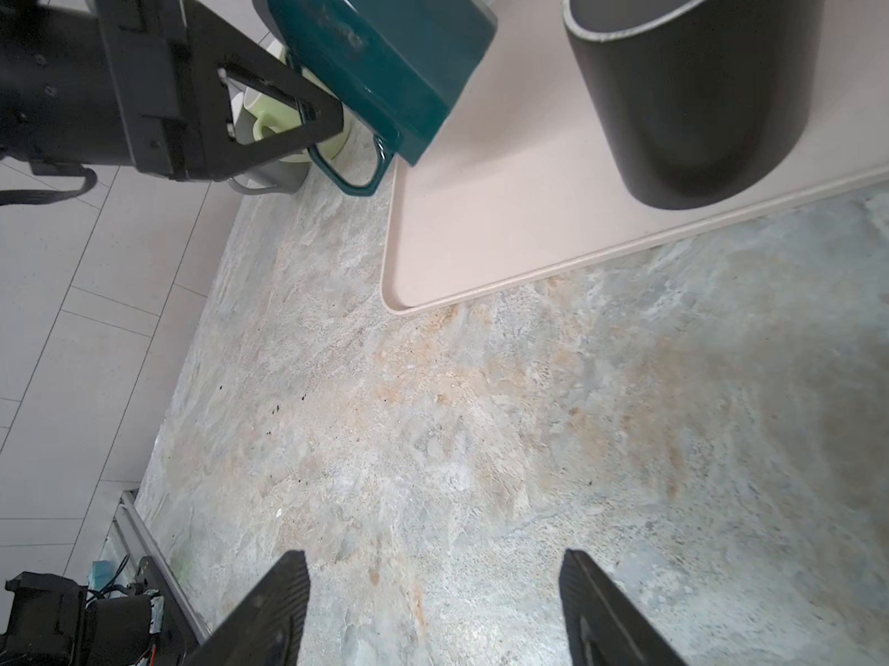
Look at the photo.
Q1. To move the black mug at (697, 72) toward the middle of the image, do I slide it right or left?
A1. left

Q2. Reading the photo left to right like a line of English text, do you come to the black mug at (697, 72) before or after the photo's centre?
A2. after

